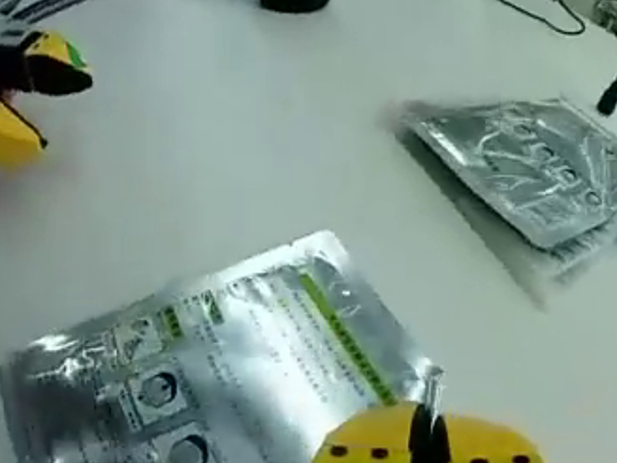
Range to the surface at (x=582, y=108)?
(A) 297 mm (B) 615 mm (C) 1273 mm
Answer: (A)
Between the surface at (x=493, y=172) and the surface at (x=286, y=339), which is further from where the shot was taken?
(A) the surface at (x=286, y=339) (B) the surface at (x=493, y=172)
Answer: (B)
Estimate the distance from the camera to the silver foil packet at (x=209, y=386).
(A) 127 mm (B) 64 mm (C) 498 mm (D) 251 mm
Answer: (A)
